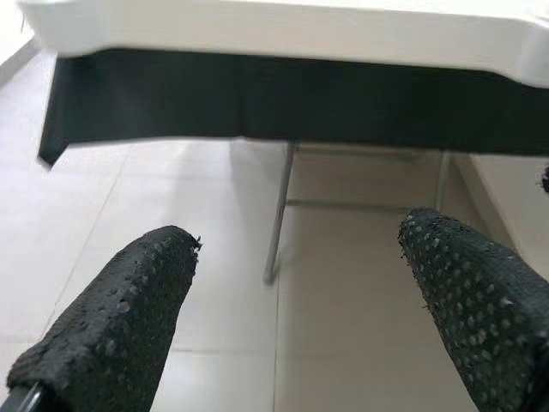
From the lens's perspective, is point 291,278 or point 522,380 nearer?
point 522,380

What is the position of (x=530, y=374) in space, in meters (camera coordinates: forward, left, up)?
(0.056, -0.040, -0.027)

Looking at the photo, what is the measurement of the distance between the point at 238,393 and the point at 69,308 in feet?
2.708

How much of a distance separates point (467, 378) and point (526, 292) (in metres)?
0.023

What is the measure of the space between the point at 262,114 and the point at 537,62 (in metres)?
0.208

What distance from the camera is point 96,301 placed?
62 millimetres

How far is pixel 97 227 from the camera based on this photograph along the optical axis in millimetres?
1022

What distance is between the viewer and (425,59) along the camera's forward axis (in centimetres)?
24.4

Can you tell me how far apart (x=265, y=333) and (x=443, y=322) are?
842mm

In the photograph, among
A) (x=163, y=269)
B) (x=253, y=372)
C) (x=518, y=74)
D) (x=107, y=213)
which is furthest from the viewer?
(x=107, y=213)

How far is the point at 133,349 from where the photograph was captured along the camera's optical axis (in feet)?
0.206

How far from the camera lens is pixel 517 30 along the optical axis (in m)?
0.226

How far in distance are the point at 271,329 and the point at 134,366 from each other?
859 millimetres

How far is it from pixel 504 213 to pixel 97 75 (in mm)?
998

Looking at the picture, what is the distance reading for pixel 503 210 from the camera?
93.4cm

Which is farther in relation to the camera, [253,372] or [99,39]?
[253,372]

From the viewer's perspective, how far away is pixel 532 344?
2.17 inches

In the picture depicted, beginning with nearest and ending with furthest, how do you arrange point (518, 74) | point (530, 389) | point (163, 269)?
point (530, 389), point (163, 269), point (518, 74)

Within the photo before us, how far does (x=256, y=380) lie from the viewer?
2.632ft

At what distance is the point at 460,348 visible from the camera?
2.89 inches

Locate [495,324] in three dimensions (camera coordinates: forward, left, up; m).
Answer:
(0.063, -0.039, -0.021)

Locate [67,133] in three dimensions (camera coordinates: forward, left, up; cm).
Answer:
(32.3, 19.6, 6.8)

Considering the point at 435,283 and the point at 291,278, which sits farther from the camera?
the point at 291,278
